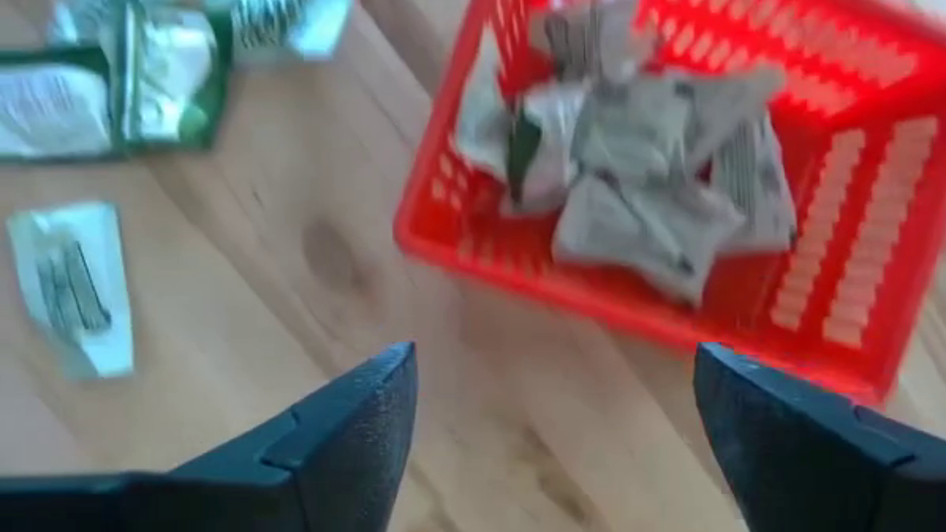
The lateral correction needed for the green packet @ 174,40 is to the left.
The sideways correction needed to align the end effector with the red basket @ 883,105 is twelve centimetres right.
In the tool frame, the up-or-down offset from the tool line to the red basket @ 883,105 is five centimetres up.
